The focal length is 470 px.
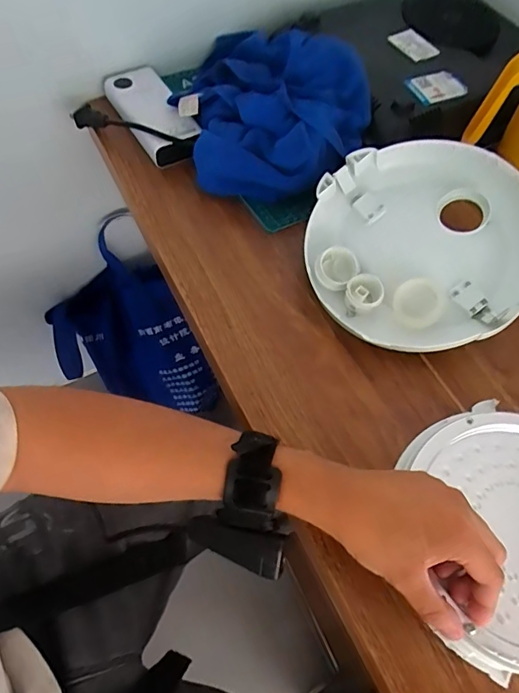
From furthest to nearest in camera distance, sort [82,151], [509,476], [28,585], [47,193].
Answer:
[47,193], [82,151], [28,585], [509,476]

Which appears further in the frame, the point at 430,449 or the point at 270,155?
the point at 270,155

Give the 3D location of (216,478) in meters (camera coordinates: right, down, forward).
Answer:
(-0.029, 0.088, 0.306)

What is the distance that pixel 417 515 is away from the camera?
0.295 meters

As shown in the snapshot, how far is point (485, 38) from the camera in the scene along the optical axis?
648 millimetres

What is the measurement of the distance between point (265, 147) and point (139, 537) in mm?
447

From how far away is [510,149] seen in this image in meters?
0.559

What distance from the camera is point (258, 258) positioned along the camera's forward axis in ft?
1.619

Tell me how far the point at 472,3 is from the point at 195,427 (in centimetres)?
71.3

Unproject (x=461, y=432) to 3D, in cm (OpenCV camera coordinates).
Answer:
(16.3, 7.0, 38.1)

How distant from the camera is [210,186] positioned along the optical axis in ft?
1.732

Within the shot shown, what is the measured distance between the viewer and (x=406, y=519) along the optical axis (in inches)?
11.60

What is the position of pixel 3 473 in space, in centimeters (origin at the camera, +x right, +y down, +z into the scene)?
(-16.1, 8.0, 28.5)

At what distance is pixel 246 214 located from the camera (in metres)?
0.525

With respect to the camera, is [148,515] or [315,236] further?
[148,515]

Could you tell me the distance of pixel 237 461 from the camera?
0.303m

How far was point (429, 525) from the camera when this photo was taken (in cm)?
29.0

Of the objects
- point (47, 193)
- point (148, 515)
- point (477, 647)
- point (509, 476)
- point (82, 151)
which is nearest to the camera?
point (477, 647)

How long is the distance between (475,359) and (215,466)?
0.273 m

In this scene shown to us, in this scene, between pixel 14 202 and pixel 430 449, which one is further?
pixel 14 202

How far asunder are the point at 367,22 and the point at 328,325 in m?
0.423

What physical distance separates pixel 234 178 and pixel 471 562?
424 mm

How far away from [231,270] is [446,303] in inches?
8.16
